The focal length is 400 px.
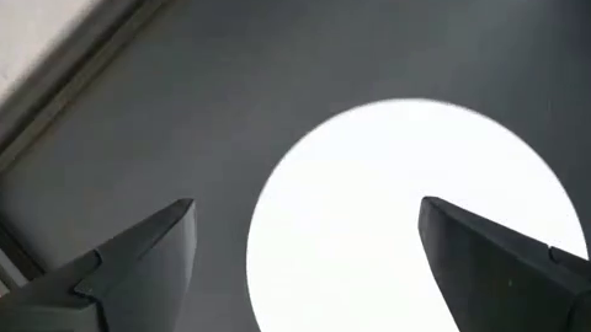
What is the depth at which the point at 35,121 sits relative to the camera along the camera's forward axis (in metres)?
0.273

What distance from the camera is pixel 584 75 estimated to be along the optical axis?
0.258 meters

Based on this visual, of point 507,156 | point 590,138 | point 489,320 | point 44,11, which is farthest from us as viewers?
point 44,11

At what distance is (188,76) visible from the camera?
10.78 inches

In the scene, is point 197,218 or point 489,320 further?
point 197,218

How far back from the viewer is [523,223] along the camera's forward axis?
0.207 meters

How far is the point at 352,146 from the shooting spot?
21.4cm

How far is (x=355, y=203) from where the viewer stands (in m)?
0.218

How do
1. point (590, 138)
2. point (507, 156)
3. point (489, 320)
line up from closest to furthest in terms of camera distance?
point (489, 320) → point (507, 156) → point (590, 138)

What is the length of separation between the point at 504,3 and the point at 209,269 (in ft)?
0.863

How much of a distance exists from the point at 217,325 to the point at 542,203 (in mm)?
201

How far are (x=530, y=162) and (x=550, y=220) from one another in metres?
0.030

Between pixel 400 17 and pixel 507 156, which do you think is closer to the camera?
pixel 507 156

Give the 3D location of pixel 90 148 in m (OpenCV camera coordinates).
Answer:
(-0.146, -0.013, 0.274)

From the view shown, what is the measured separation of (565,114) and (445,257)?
8.55 inches

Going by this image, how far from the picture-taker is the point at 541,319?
69mm

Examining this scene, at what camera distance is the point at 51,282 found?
0.061 m

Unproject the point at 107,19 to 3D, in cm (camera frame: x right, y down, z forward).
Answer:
(-13.1, -10.2, 26.5)

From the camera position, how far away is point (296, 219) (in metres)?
0.212

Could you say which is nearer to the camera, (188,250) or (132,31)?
(188,250)

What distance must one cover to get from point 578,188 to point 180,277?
25.8 cm

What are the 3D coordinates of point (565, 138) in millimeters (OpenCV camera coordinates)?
(169, -18, 256)

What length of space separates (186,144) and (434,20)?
0.187m
